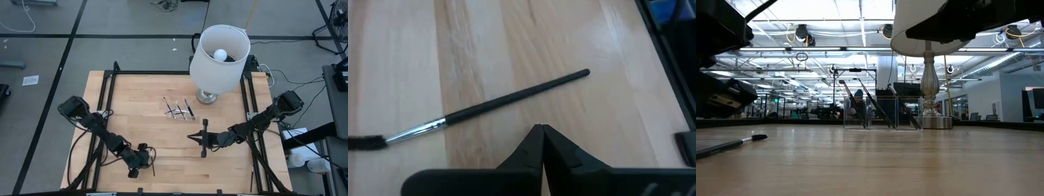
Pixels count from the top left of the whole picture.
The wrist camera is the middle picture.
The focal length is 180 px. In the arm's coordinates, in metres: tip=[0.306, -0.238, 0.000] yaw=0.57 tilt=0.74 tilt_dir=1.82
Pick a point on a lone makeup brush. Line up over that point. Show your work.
Lone makeup brush: at (484, 106)
Going straight down, the gripper lands at: (537, 131)
Gap right in the image ≈ -0.034 m
Gap up in the image ≈ 0.014 m
Image right, in the arm's axes = (cos(yaw), sin(yaw)) = (cos(0.57), sin(0.57)) = (0.842, 0.540)
Image up, in the arm's axes = (-sin(yaw), cos(yaw)) = (-0.540, 0.842)
Move = gap right · image right + gap up · image up = -0.034 · (0.842, 0.540) + 0.014 · (-0.540, 0.842) = (-0.036, -0.007) m
Target = tip + move = (0.306, -0.238) + (-0.036, -0.007) = (0.270, -0.245) m
Distance to move = √((-0.036)² + (-0.007)²) = 0.037 m
Lined up before the move (within 0.02 m)? 0.037 ≥ 0.02, so no
